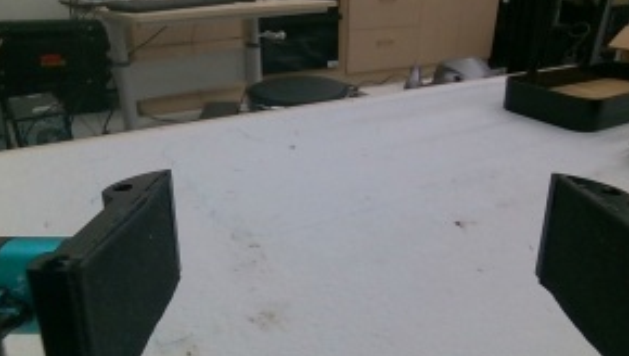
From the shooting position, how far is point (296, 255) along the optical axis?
0.795 ft

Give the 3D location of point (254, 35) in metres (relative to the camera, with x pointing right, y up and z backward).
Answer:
(-0.259, 0.614, -2.031)

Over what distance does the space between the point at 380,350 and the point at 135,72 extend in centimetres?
191.5

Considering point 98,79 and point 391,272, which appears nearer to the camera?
point 391,272

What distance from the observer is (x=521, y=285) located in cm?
21.9

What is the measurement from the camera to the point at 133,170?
338mm

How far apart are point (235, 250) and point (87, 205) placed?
111 mm

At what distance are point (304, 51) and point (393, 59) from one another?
1.949 ft

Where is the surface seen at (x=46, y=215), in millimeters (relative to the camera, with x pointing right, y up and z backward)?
(-159, -23, -277)

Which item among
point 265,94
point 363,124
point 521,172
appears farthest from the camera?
point 265,94

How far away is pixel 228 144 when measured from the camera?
386 millimetres

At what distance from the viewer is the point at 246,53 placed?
2.06m

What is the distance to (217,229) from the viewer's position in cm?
26.6

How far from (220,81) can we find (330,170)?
74.72 inches

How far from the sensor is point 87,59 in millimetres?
2065

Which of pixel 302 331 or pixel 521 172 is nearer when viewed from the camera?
pixel 302 331

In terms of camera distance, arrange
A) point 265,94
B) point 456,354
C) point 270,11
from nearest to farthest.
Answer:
1. point 456,354
2. point 265,94
3. point 270,11

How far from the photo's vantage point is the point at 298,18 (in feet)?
8.96

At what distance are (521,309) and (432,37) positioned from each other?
310.2 centimetres

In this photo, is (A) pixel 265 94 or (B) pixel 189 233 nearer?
(B) pixel 189 233

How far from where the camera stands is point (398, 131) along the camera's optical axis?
41.7cm

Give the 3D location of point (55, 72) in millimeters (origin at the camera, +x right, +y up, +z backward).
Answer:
(-1131, 459, -2036)

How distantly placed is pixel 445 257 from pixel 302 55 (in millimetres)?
2705
